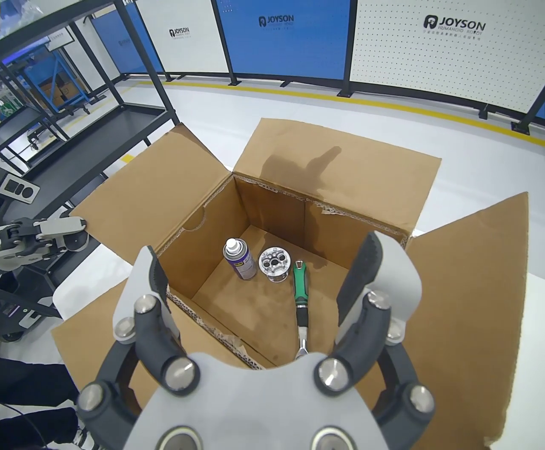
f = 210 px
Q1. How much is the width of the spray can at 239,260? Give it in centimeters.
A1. 4.0 centimeters

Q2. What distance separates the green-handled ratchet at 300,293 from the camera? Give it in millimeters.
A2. 361 millimeters

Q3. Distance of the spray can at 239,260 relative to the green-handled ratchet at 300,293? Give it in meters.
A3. 0.123 meters

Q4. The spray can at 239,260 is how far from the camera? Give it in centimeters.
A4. 34.6 centimeters

